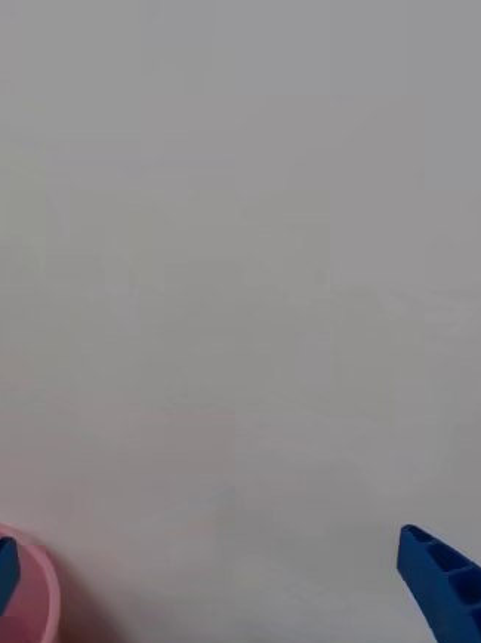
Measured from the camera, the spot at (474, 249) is 7 in away.
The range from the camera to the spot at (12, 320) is 10 in.
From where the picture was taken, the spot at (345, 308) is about 8 in away.
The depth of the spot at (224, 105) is 8 in.
